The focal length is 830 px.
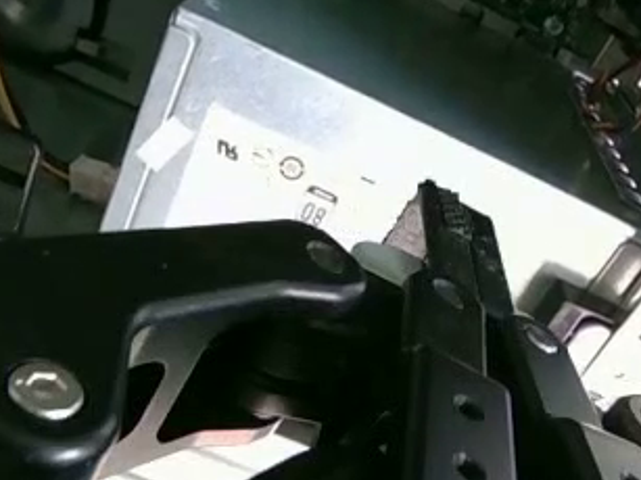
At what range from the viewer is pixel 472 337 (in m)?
0.113

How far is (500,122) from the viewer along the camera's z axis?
242 mm

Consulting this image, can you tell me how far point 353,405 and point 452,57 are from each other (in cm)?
19.3

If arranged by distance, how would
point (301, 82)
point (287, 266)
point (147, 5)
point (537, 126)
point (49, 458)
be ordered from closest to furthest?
point (49, 458) → point (287, 266) → point (301, 82) → point (537, 126) → point (147, 5)

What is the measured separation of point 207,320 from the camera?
0.326 feet

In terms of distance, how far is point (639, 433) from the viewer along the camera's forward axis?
0.364ft

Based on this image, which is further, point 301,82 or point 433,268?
point 301,82

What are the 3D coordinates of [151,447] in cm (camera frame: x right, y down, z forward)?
(-2.0, 2.5, 10.1)

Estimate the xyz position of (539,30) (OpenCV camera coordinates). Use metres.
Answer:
(0.089, -0.085, 0.334)

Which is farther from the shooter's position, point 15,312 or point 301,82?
point 301,82

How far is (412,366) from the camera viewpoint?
0.324 ft

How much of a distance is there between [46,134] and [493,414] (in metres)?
0.280

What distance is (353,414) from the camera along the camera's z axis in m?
0.116

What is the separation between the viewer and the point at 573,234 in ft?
0.719

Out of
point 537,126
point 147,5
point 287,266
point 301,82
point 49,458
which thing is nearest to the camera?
point 49,458

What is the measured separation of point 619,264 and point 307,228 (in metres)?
0.129

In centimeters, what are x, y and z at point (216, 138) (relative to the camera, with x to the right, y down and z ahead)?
(-2.6, -2.6, 21.7)

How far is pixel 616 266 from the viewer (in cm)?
22.1

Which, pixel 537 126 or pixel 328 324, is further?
pixel 537 126

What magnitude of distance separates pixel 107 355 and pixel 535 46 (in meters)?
0.292

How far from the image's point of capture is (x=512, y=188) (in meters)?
0.215

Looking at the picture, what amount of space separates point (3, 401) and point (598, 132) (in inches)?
9.55

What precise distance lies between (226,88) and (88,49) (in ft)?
0.583
